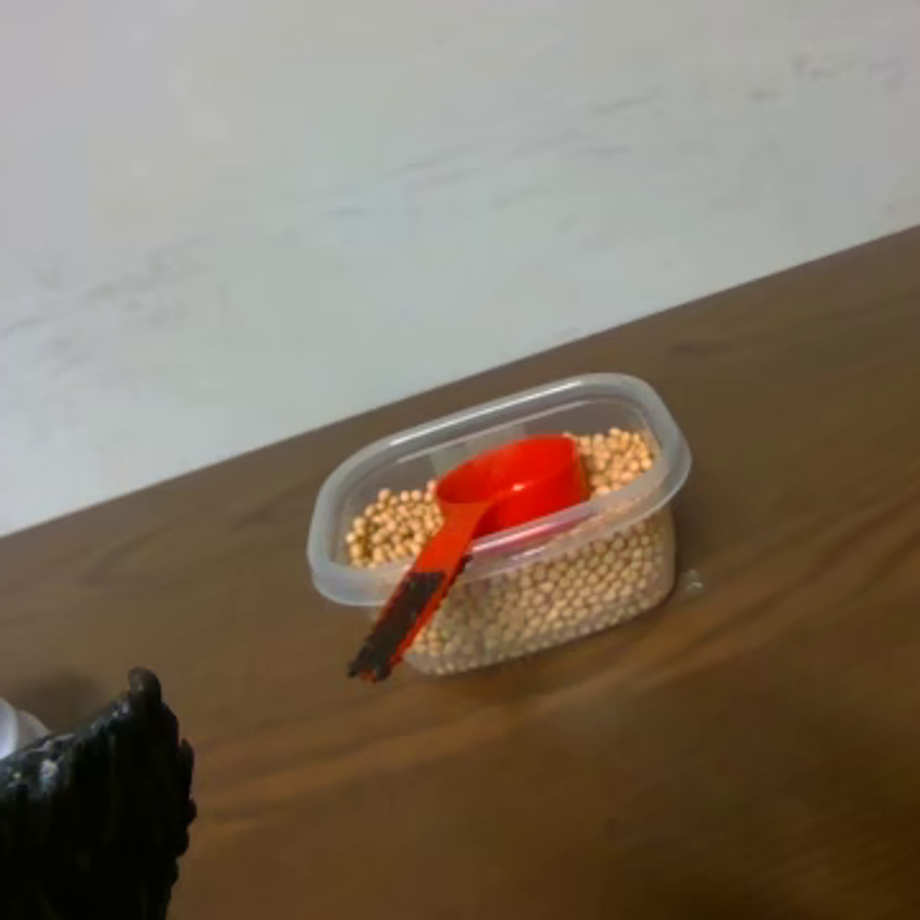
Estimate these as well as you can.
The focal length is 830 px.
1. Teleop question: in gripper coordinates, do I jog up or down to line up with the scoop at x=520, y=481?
Down
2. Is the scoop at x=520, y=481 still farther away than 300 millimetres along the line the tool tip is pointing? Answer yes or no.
No
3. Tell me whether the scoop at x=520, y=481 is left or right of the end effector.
left
